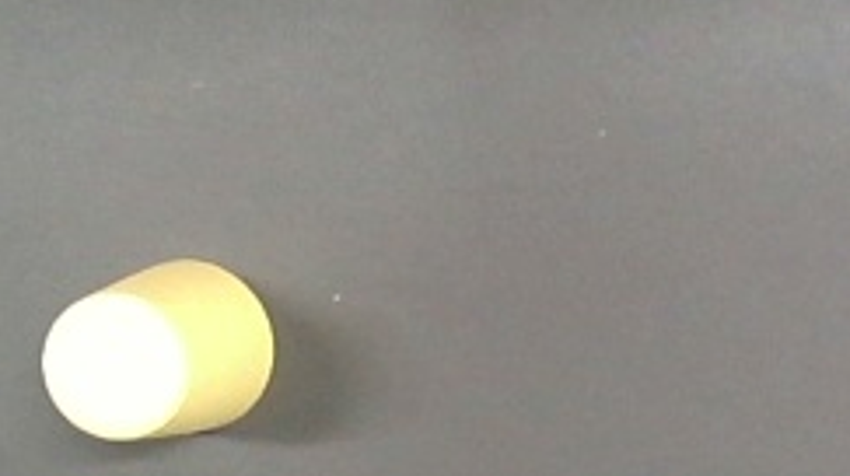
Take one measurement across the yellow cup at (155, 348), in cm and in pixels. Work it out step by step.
Physical size ≈ 6.5 cm
Opposite edges: (132, 277), (184, 433)
Size in pixels = √((184 - 132)² + (433 - 277)²) = 164 px
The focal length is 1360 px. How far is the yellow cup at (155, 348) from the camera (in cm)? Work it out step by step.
Depth = focal length · physical size / size in pixels = 1360 · 6.5 / 164 = 53.9 cm
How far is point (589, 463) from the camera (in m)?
0.606
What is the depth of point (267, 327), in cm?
59.6
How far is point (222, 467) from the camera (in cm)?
61.0
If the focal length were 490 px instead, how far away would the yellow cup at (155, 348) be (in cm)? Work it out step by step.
Depth = focal length · physical size / size in pixels = 490 · 6.5 / 164 = 19.4 cm
